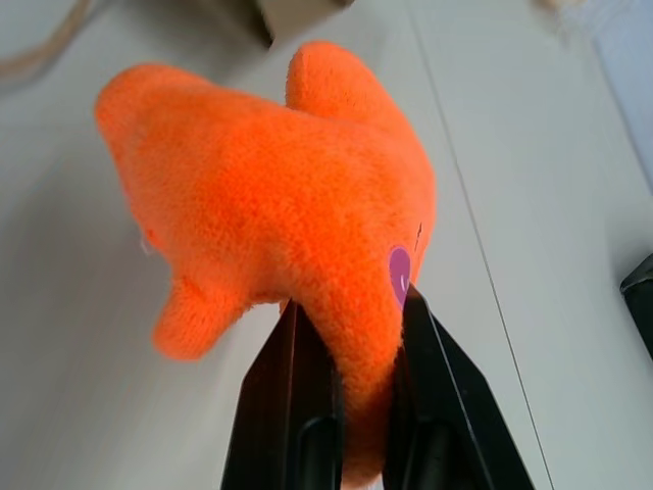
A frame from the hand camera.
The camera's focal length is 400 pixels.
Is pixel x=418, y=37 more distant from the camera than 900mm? no
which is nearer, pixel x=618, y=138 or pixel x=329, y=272 I'd say pixel x=329, y=272.
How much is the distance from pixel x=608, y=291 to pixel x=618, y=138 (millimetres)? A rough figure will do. approx 308mm
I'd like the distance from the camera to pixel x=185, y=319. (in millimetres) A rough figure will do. That's 90mm.
